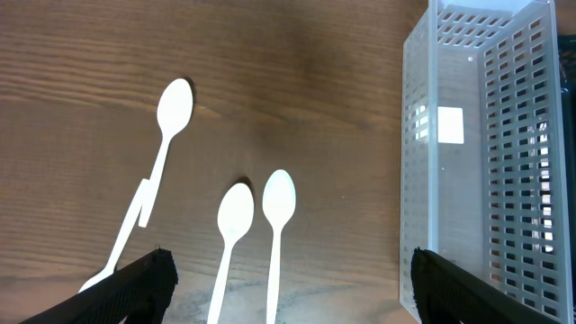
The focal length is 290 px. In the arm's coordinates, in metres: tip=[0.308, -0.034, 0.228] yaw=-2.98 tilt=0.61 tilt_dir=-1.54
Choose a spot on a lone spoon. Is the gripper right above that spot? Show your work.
Lone spoon: pixel (174, 103)
Where the gripper would land: (268, 223)
Error right in the image: about -0.110 m
Error up in the image: about 0.132 m
Image right, in the arm's axes = (cos(yaw), sin(yaw)) = (cos(-2.98), sin(-2.98)) = (-0.987, -0.161)
Image up, in the arm's axes = (-sin(yaw), cos(yaw)) = (0.161, -0.987)
Move = error right * image right + error up * image up = -0.110 * (-0.987, -0.161) + 0.132 * (0.161, -0.987) = (0.130, -0.113) m
Target = tip + move = (0.308, -0.034) + (0.130, -0.113) = (0.438, -0.147) m
Length of the move = sqrt(0.130^2 + (-0.113)^2) = 0.172 m
Lined up (within 0.02 m)? 0.172 >= 0.02, so no
